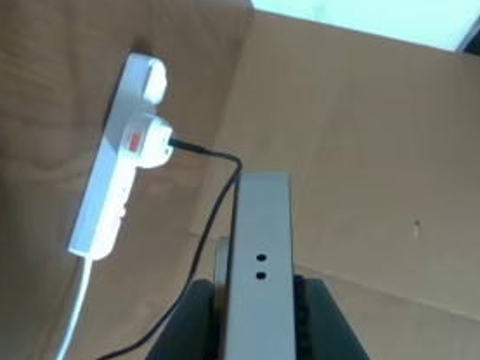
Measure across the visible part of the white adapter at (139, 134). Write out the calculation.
True span ~ 20.5 cm
Edge pixels: (101, 258), (162, 63)
Span in the image = sqrt((162 - 101)**2 + (258 - 63)**2) = 204 px
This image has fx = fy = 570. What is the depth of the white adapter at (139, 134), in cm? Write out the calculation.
Depth = focal length * true span / span in the image = 570 * 20.5 / 204 = 57.3 cm
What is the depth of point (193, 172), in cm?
89.2
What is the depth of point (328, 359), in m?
0.068
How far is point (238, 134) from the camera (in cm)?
95.9
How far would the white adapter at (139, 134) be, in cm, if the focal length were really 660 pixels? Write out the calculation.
Depth = focal length * true span / span in the image = 660 * 20.5 / 204 = 66.3 cm
